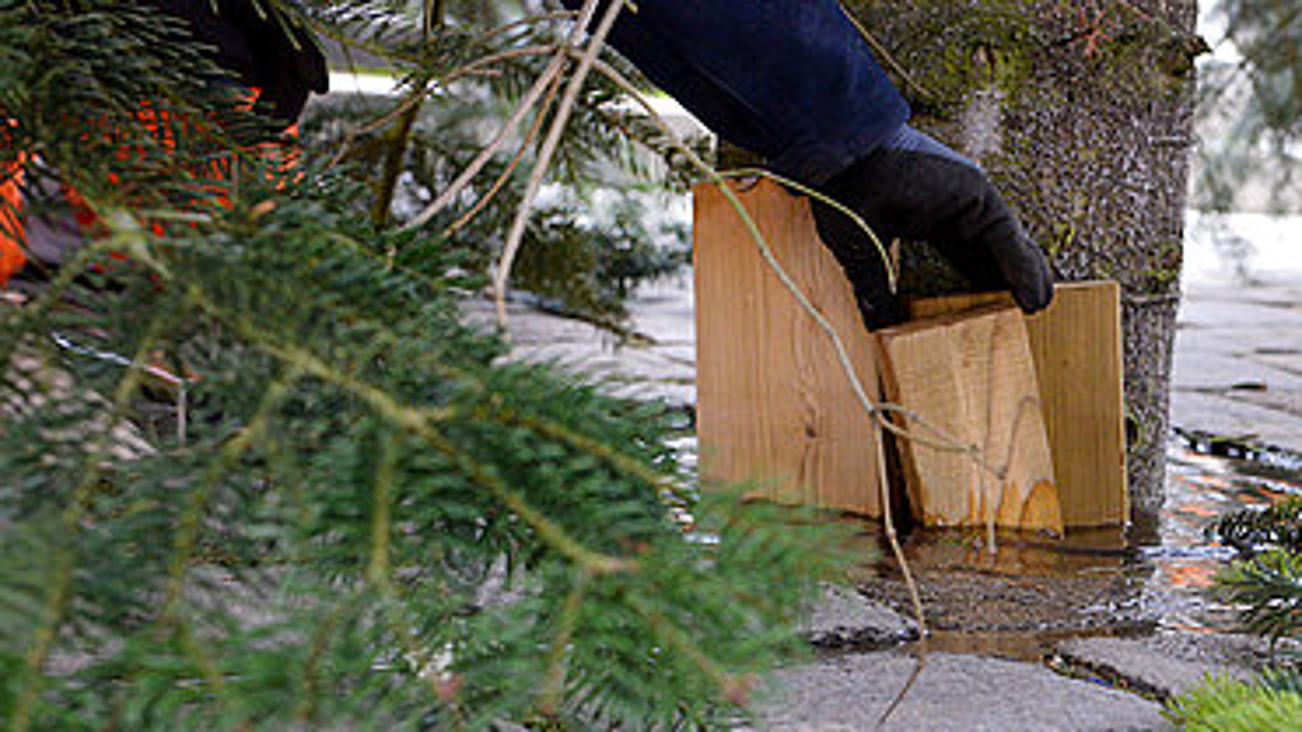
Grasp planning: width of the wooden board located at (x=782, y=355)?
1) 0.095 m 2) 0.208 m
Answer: 1
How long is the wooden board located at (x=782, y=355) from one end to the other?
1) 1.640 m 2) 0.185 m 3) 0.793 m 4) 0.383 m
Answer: 2
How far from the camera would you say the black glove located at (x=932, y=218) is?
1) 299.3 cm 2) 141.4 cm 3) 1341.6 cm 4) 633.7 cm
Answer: 2
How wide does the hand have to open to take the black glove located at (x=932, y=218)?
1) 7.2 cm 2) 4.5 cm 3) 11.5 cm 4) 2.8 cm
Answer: 3
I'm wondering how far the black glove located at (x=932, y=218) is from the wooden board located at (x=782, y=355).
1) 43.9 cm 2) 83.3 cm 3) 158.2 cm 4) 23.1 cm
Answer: 4
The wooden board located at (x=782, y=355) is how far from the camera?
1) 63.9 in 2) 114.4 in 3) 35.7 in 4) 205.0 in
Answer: 1
